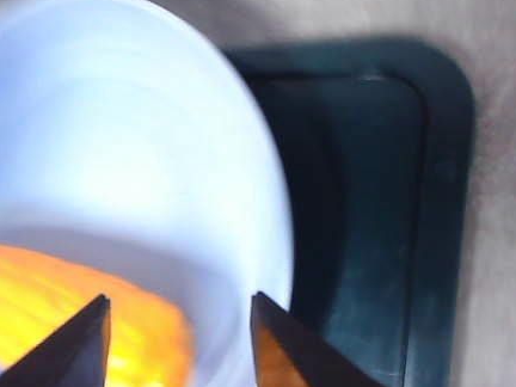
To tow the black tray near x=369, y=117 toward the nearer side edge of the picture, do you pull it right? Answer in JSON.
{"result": "yes"}
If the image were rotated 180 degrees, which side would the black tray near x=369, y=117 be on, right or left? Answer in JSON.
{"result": "left"}
